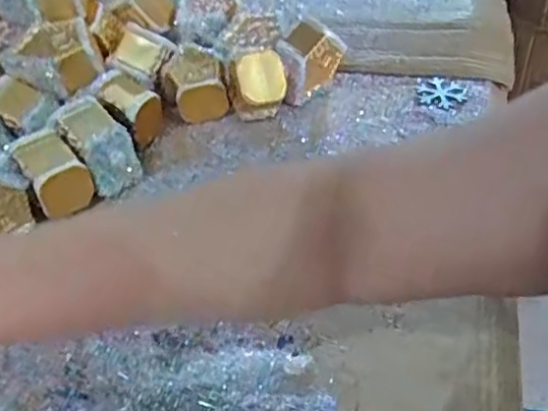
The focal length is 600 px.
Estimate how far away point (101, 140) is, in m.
0.53
